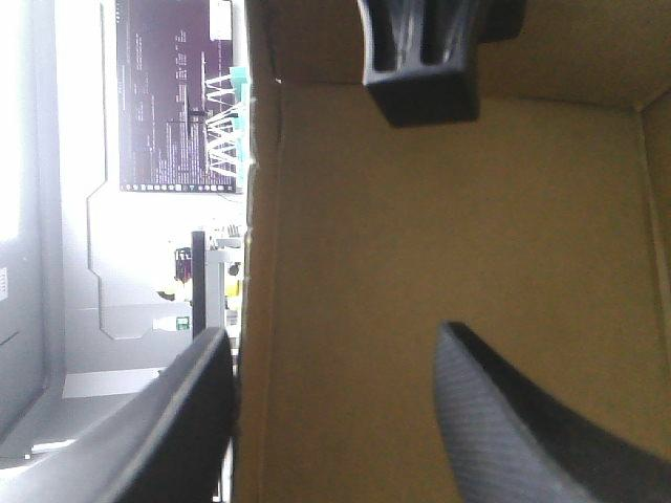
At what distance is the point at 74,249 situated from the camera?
4457mm

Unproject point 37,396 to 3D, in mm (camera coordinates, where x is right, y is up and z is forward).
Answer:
(-2477, -1444, 4414)

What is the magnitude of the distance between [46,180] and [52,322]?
1204 millimetres

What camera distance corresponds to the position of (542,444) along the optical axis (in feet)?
0.232

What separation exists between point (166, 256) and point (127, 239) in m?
1.807

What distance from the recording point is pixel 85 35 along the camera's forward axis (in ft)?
13.983

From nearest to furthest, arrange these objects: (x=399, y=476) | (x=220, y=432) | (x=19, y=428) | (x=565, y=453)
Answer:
(x=565, y=453), (x=220, y=432), (x=399, y=476), (x=19, y=428)

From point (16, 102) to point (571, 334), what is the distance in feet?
15.103

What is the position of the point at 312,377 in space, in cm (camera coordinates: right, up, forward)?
(-0.6, -5.1, 17.3)

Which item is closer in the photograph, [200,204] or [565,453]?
[565,453]

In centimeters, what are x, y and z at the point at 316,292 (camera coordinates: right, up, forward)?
(-0.5, -2.3, 17.8)

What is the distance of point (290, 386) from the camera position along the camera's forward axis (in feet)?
0.560

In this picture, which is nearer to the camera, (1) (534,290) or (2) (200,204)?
(1) (534,290)

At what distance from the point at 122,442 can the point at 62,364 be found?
513.4cm

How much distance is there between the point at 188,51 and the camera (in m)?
4.438

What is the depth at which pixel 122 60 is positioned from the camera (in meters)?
4.324

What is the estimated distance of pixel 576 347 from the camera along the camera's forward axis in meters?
0.189

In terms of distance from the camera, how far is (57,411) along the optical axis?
435.6cm

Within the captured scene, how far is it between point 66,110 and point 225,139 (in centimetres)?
207.1

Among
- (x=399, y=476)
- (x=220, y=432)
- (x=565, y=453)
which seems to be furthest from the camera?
(x=399, y=476)

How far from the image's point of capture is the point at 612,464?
0.215ft

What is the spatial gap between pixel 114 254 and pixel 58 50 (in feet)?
5.659
